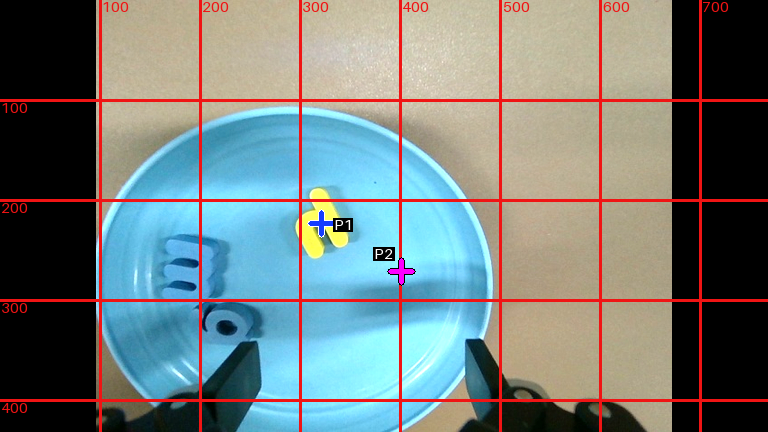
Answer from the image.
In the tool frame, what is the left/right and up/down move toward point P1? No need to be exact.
Left by 2 cm, up by 5 cm

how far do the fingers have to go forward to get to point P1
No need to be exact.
2 cm

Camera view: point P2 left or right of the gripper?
Right

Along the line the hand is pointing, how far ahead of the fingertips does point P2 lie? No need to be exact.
4 cm

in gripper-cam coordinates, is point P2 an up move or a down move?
Up

